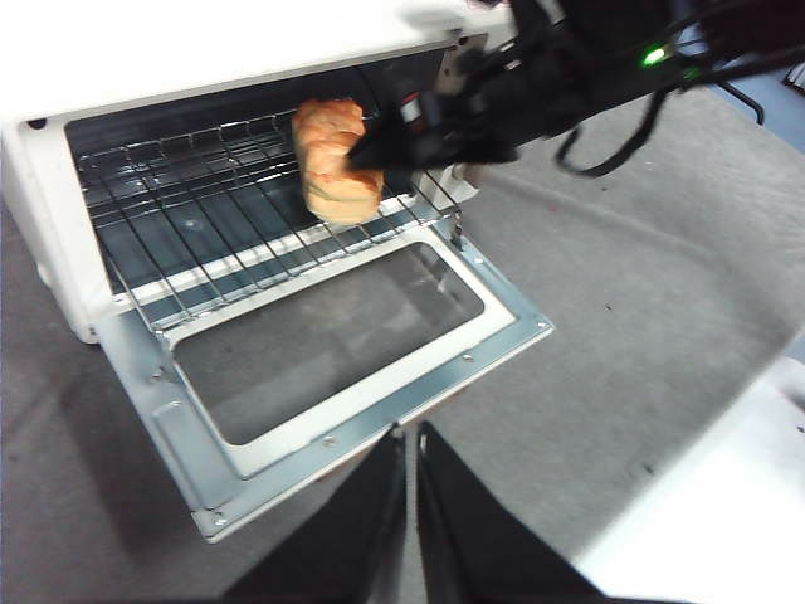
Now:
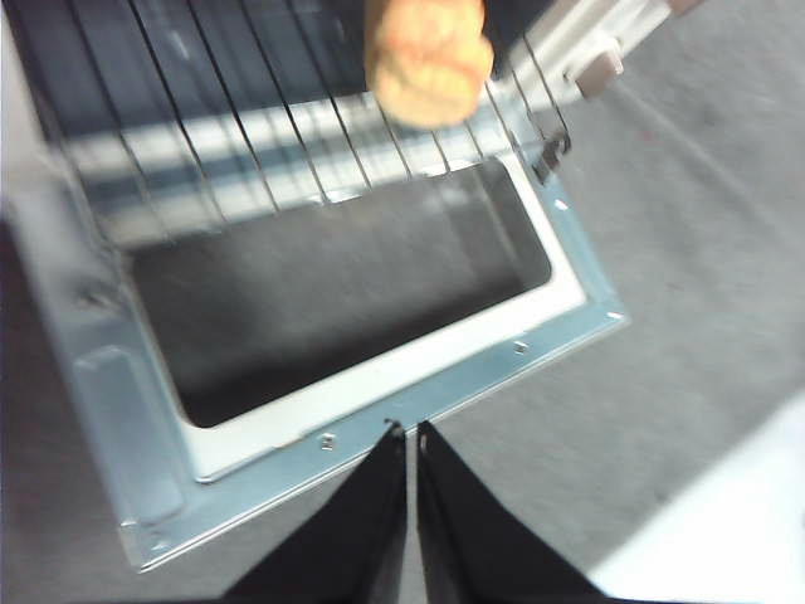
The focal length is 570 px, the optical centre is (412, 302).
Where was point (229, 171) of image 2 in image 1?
[231, 281]
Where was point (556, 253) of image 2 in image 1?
[484, 292]
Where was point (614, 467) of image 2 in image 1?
[592, 449]
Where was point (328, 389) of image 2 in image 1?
[326, 408]
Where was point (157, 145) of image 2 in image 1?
[183, 279]
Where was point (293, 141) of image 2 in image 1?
[270, 257]
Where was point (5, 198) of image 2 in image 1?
[90, 328]
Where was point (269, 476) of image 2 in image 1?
[291, 470]
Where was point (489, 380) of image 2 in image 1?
[451, 384]
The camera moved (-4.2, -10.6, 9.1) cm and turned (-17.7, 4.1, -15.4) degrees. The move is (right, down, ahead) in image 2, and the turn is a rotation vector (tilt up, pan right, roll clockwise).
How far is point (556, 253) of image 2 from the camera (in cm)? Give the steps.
In image 1: (484, 292)
Lens distortion: small
With the camera's turn undone = (484, 292) rotated by (17.7, -4.1, 15.4) degrees = (470, 127)
Parallax in y = 127 - 253 = -126 px
Pixels from centre = 127 - 302 = -175 px
Depth = (focal length × move down - pixels from centre × move ahead) / parallax = (570 × (-10.6) - (-175) × 9.1) / (-126) = (-6042 - (-1592.5)) / (-126) = -4449.5 / (-126) = 35.3 cm
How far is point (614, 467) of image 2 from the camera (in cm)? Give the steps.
In image 1: (592, 449)
Lens distortion: small
With the camera's turn undone = (592, 449) rotated by (17.7, -4.1, 15.4) degrees = (522, 305)
Parallax in y = 305 - 467 = -162 px
Pixels from centre = 305 - 302 = 3 px
Depth = (focal length × move down - pixels from centre × move ahead) / parallax = (570 × (-10.6) - 3 × 9.1) / (-162) = (-6042 - 27.3) / (-162) = -6069.3 / (-162) = 37.5 cm
